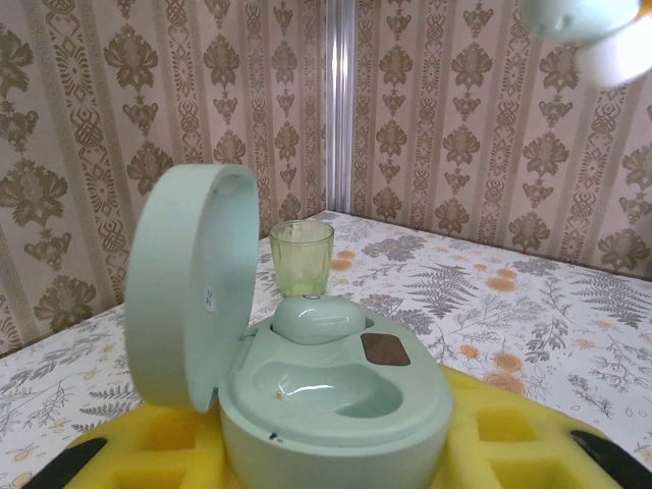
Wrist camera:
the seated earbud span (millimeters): 20
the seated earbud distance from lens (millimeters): 82
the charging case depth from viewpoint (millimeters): 55
